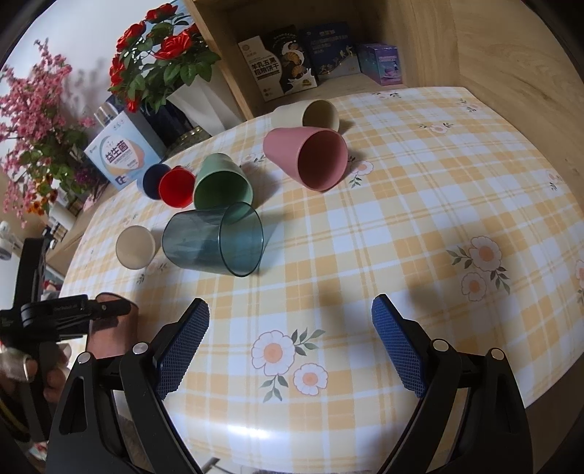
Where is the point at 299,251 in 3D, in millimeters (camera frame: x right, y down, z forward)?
(11, 9, 222)

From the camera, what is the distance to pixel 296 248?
0.739ft

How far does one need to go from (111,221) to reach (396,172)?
2.132ft

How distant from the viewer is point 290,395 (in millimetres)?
147

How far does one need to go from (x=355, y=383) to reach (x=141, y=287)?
0.30 m

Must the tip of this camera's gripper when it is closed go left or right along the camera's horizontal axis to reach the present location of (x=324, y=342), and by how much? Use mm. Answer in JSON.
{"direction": "right", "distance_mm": 27}

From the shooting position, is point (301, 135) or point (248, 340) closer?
point (248, 340)

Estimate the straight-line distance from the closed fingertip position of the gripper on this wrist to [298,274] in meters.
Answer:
0.08

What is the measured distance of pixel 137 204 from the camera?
1.465 feet

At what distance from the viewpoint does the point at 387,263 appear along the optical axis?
184mm

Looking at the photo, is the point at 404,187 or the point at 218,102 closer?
the point at 404,187

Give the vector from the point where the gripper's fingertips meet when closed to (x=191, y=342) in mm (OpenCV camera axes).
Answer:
(-46, 10, -39)

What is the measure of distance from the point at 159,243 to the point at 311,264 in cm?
25.0

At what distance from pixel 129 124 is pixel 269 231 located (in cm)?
64.0

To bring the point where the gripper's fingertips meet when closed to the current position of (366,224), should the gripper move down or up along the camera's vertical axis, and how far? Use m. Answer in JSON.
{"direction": "up", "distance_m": 0.054}

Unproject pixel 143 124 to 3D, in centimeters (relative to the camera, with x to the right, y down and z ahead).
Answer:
(-46.8, -38.1, 54.4)

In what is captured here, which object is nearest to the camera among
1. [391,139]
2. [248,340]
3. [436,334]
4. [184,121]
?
[436,334]

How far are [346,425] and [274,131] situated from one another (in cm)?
32.7

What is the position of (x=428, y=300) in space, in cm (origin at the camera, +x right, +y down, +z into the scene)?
(11.3, 4.7, 15.3)

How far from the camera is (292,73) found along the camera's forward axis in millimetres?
533

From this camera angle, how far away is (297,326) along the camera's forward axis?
0.18 m

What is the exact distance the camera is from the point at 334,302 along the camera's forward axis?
18.1 centimetres

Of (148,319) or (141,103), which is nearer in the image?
(148,319)

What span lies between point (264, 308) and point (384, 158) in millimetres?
231

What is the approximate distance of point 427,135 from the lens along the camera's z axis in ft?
0.86

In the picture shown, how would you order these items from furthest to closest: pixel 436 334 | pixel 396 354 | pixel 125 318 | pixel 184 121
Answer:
1. pixel 184 121
2. pixel 125 318
3. pixel 436 334
4. pixel 396 354

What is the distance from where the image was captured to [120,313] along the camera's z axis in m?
0.20
